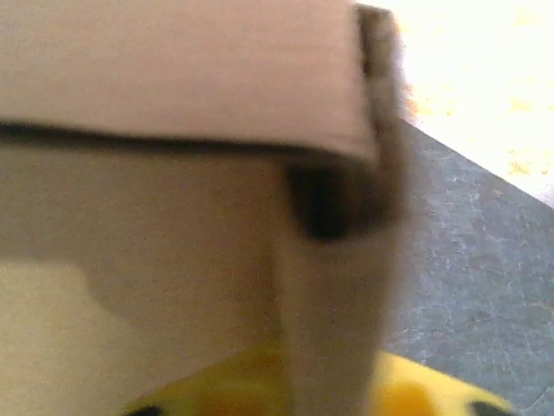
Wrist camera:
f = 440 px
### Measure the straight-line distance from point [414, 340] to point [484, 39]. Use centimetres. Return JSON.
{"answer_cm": 25.5}

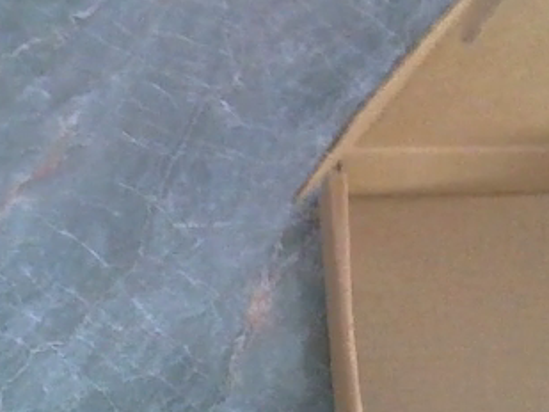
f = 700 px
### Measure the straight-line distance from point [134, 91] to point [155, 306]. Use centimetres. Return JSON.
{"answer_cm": 8.8}

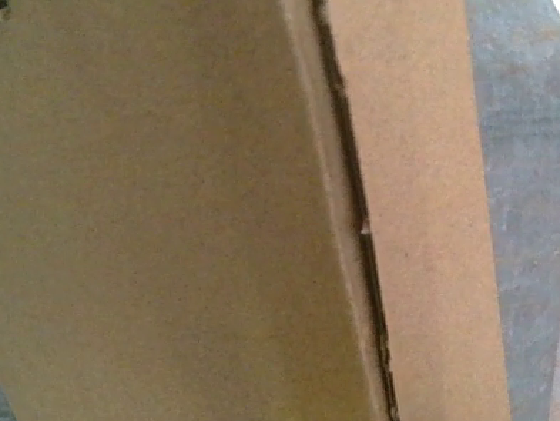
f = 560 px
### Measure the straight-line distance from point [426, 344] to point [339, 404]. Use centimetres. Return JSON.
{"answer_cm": 1.7}

